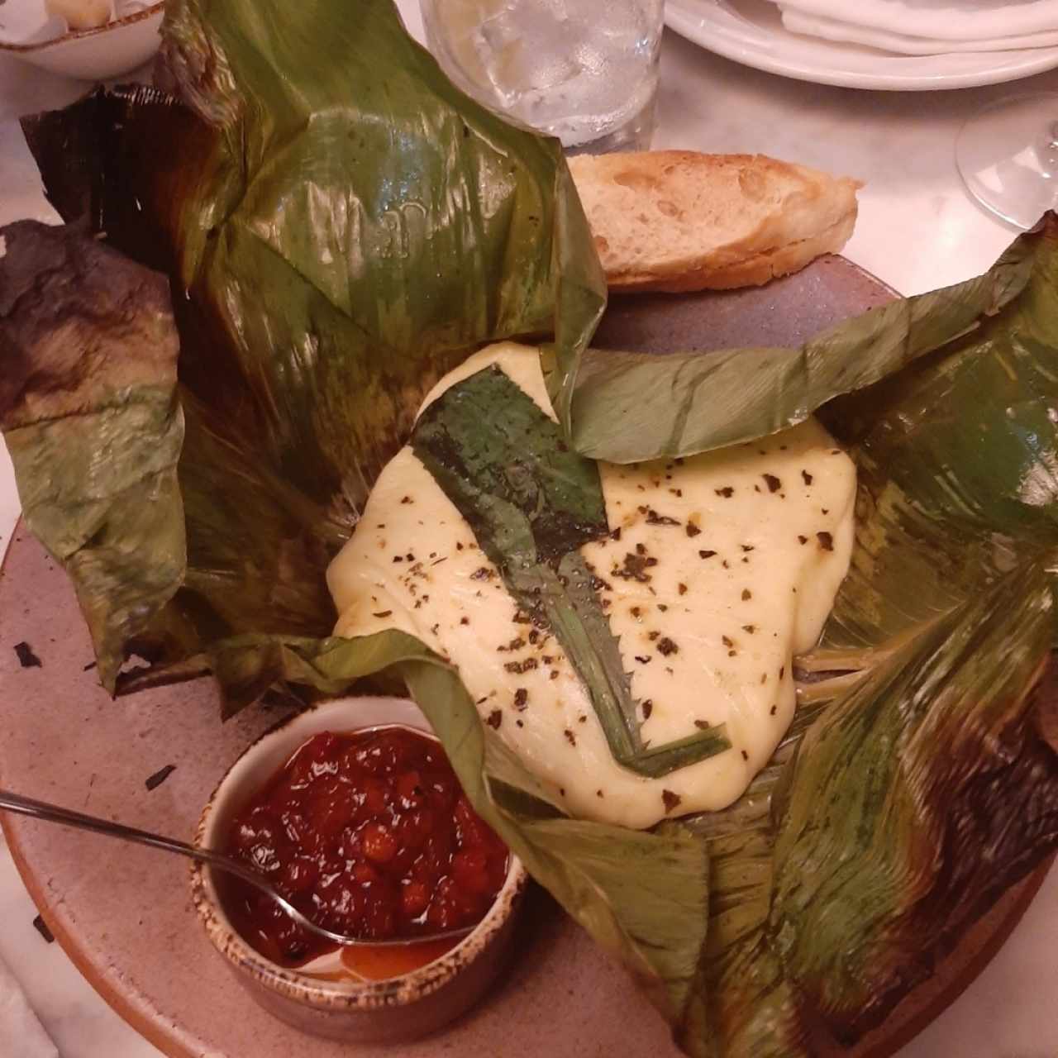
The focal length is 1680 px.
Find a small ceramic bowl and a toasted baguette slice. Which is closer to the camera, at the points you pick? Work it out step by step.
Small ceramic bowl: pixel (347, 998), depth ≈ 34.4 cm
Toasted baguette slice: pixel (709, 218), depth ≈ 47.1 cm
Depths: 34.4 < 47.1
Answer: small ceramic bowl
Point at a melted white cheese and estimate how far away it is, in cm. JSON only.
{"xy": [662, 605], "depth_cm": 40.2}
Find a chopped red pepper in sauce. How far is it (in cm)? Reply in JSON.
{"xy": [364, 850], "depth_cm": 36.7}
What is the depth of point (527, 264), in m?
0.44
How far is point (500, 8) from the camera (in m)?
0.57
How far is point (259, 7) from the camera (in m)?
0.42
